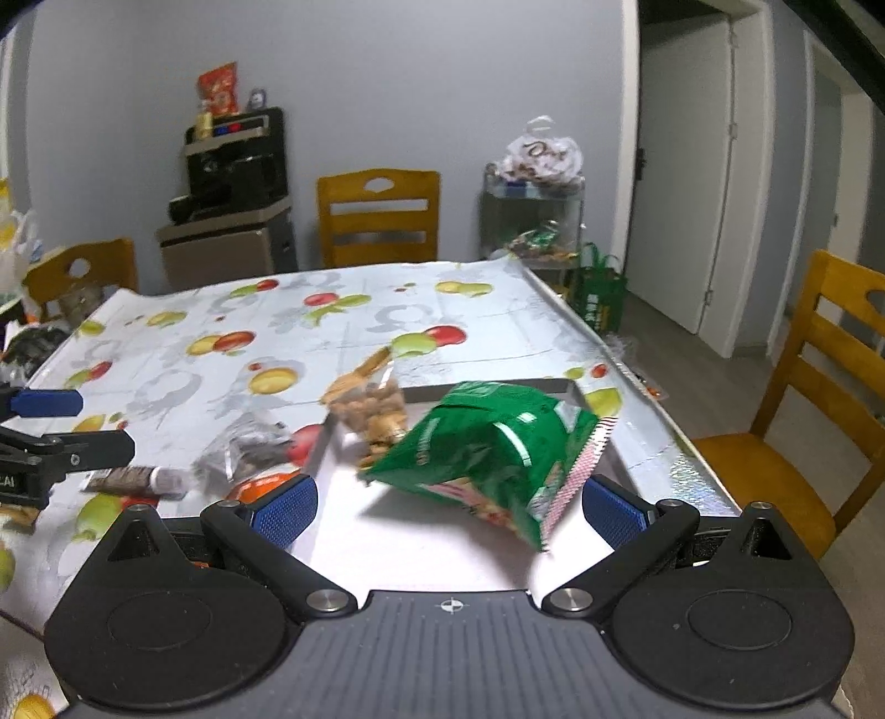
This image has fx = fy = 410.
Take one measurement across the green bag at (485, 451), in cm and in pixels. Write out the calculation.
Actual span ≈ 7.9 cm
Edge pixels: (463, 507), (513, 384)
Apparent span = √((513 - 463)² + (507 - 384)²) = 133 px
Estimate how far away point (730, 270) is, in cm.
186.1
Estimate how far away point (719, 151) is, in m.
1.67
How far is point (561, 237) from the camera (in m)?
1.44
